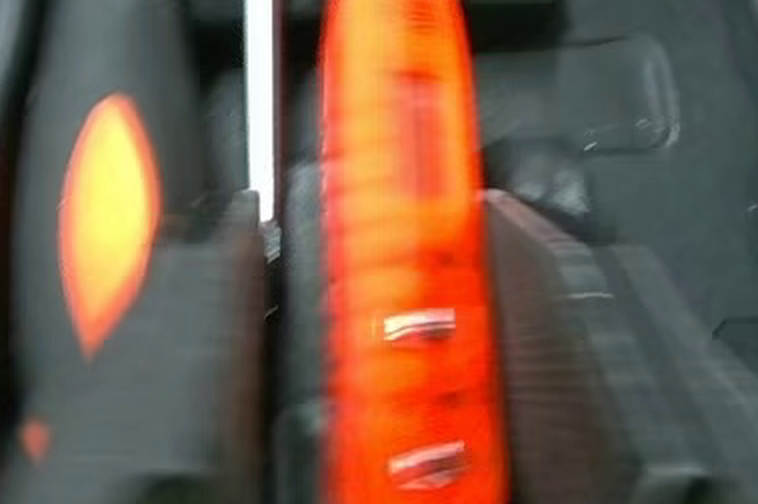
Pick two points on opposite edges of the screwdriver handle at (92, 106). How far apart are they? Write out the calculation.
Actual size ≈ 2.4 cm
Opposite edges: (29, 102), (199, 114)
Size in the image = √((199 − 29)² + (114 − 102)²) = 170 px
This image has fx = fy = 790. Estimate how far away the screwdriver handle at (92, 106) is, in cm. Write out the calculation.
Distance from the camera = focal length × actual size ÷ size in the image = 790 × 2.4 ÷ 170 = 11.2 cm
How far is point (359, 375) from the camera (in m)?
0.080
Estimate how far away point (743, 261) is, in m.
0.116
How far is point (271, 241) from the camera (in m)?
0.097
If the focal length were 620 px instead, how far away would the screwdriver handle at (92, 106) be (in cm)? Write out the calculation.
Distance from the camera = focal length × actual size ÷ size in the image = 620 × 2.4 ÷ 170 = 8.8 cm
